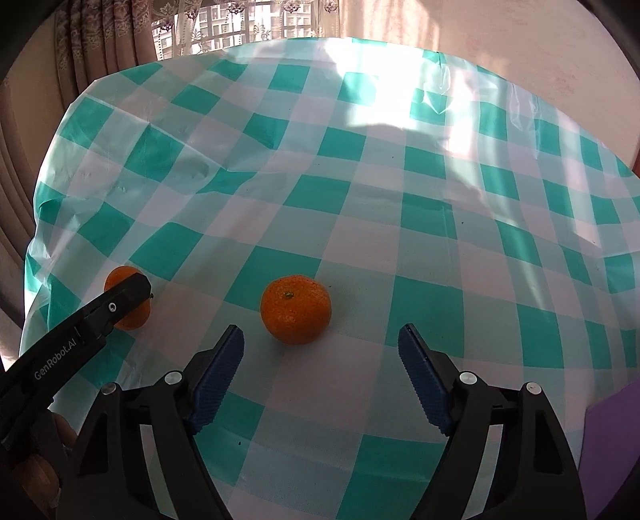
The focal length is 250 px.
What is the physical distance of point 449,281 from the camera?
17.5cm

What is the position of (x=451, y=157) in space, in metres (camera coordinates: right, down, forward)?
(0.182, -0.152, 0.290)

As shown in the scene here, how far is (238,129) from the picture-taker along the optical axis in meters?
0.278

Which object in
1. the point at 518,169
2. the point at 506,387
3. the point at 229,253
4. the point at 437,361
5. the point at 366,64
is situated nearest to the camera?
the point at 437,361

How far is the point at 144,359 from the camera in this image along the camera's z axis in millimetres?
132

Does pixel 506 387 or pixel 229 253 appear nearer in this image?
pixel 506 387

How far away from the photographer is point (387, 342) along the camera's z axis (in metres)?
0.146

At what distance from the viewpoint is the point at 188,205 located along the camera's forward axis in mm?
236

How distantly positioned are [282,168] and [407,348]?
9.94 inches

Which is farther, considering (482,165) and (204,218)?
(482,165)

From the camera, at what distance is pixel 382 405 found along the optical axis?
0.121 meters

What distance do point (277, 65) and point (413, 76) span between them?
21.9cm

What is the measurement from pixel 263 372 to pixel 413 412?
0.300 feet

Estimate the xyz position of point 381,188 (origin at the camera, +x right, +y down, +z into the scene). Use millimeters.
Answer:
(64, -83, 252)

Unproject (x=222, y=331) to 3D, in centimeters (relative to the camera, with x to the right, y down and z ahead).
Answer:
(-6.6, 4.4, 15.0)

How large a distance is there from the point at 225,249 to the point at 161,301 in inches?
2.74

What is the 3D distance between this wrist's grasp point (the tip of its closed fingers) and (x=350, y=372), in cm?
3.1

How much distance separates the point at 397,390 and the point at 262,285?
11.5 centimetres

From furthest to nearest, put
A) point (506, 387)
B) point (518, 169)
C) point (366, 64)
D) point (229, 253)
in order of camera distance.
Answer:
1. point (366, 64)
2. point (518, 169)
3. point (229, 253)
4. point (506, 387)

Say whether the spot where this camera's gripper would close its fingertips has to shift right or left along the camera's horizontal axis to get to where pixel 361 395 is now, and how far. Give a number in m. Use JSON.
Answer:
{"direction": "right", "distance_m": 0.021}

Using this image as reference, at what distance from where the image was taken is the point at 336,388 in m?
0.129

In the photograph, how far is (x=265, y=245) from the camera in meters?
0.200

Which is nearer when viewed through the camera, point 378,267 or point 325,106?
point 378,267

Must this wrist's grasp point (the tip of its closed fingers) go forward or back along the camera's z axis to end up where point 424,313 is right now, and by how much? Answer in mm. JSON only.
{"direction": "forward", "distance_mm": 29}

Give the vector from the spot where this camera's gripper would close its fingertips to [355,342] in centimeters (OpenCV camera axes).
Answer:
(1.9, 1.1, 1.7)

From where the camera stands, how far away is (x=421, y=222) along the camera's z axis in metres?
0.218

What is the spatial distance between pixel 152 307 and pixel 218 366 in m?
0.124
